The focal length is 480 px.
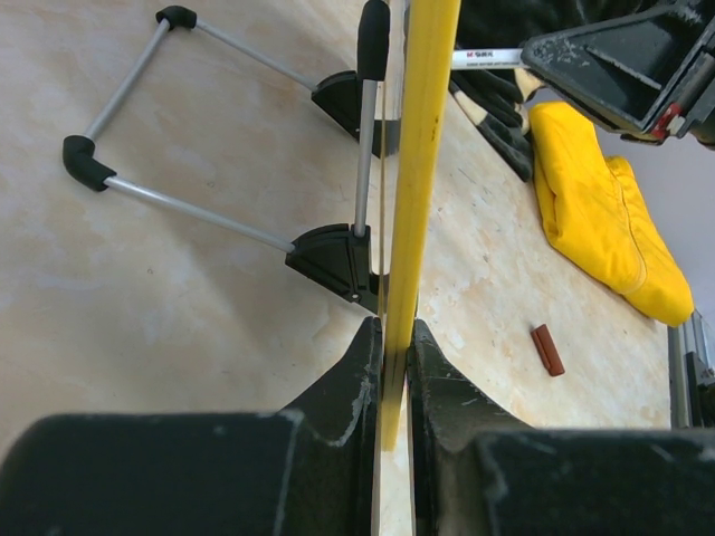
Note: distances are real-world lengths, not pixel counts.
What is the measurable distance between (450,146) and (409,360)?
388mm

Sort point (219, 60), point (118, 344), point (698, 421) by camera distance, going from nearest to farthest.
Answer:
1. point (118, 344)
2. point (219, 60)
3. point (698, 421)

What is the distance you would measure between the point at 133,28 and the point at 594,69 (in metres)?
0.257

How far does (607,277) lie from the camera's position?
533 mm

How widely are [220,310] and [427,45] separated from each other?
0.557 feet

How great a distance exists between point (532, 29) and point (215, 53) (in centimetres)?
39.3

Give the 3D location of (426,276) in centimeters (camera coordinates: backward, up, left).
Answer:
(-32.7, -0.6, -4.7)

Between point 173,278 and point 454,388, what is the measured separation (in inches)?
5.85

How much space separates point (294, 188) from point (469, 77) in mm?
362

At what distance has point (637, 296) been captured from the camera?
557mm

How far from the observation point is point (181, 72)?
10.90 inches

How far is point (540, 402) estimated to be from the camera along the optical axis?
0.336 meters

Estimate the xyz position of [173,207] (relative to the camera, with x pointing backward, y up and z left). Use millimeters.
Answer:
(-225, 28, 83)

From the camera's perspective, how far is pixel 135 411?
173 millimetres

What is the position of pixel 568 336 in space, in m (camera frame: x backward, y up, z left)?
(-0.421, -0.062, -0.190)

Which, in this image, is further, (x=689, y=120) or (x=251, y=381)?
(x=689, y=120)

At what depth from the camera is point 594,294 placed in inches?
20.44

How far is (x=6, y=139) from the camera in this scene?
0.195 meters

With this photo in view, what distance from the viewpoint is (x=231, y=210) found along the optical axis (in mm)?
248

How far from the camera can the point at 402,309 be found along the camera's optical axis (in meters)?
0.109

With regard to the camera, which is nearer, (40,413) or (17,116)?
(40,413)

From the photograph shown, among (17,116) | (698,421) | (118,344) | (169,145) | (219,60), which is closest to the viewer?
(118,344)

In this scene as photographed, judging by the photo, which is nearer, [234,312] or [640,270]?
[234,312]
